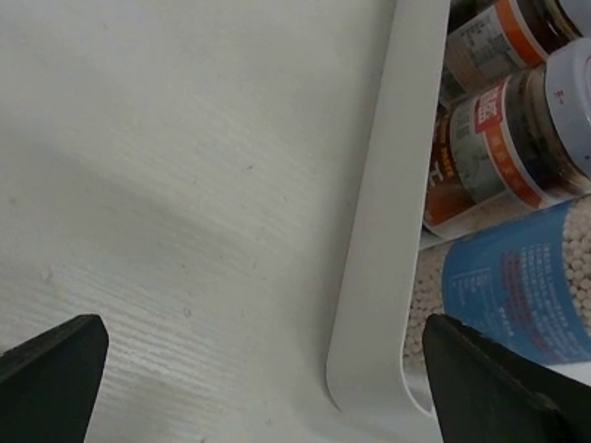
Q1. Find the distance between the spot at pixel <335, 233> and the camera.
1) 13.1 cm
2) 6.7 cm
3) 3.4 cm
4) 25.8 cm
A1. 4) 25.8 cm

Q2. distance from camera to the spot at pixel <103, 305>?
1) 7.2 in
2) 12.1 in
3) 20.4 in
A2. 1) 7.2 in

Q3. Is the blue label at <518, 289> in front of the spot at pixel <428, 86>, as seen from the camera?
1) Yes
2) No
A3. 1) Yes

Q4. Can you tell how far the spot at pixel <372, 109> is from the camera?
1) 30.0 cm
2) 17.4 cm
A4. 1) 30.0 cm

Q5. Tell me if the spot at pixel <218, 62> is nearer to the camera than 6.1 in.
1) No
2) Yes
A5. 1) No

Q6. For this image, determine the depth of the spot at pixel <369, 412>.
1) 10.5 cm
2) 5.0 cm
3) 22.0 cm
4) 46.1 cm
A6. 3) 22.0 cm

